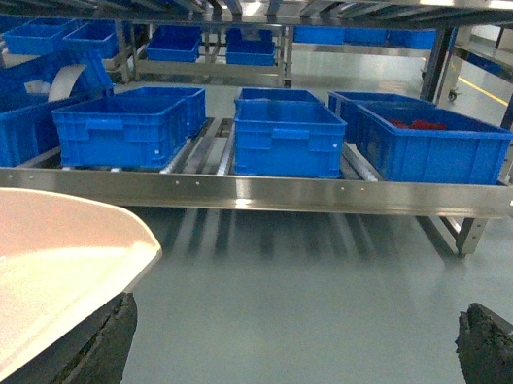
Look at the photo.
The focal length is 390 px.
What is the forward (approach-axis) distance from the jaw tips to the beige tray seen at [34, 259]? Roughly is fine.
About 15 centimetres, forward only.
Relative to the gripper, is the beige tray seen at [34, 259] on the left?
yes
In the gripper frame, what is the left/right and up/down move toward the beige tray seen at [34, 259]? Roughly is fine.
The gripper should go 18 centimetres to the left and 11 centimetres down.
